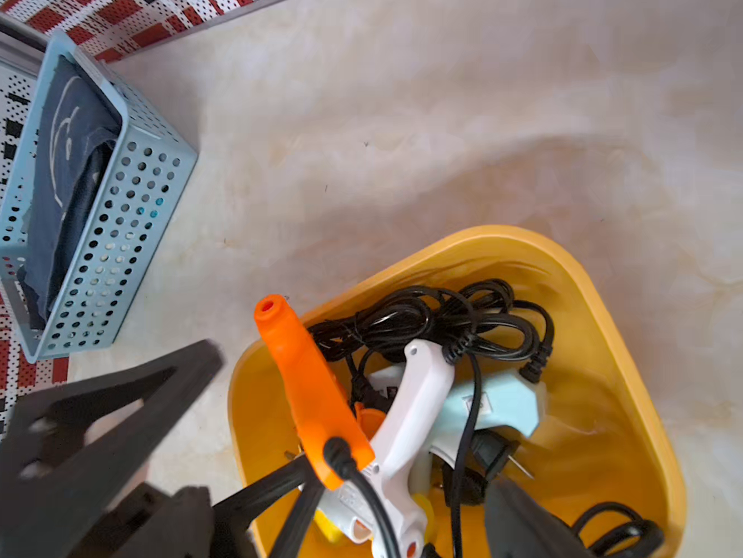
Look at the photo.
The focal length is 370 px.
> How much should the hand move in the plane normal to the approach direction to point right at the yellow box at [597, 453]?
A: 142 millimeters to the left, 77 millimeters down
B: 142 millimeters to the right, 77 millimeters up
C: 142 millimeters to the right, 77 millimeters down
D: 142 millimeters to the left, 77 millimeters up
C
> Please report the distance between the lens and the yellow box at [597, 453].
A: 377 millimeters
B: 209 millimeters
B
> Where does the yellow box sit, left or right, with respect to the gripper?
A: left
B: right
B
